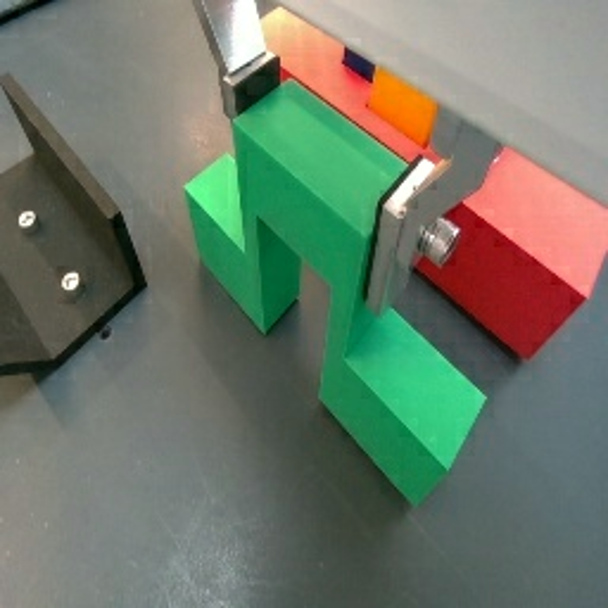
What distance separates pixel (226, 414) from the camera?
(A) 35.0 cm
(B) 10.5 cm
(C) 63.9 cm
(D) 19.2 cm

(D)

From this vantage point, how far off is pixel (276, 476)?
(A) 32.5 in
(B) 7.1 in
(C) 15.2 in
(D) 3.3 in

(B)

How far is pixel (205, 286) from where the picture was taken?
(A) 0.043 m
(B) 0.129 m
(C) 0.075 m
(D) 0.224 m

(D)

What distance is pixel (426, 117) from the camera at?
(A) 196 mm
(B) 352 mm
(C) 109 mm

(A)

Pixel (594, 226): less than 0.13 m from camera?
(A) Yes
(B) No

(B)

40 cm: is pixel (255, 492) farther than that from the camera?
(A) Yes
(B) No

(B)

